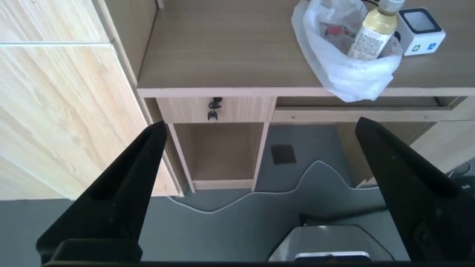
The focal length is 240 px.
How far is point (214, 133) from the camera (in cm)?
116.7
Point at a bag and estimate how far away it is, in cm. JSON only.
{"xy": [327, 19], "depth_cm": 69.3}
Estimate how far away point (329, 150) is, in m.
1.283
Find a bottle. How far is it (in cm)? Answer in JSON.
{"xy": [380, 22], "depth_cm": 47.9}
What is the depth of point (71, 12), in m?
0.397
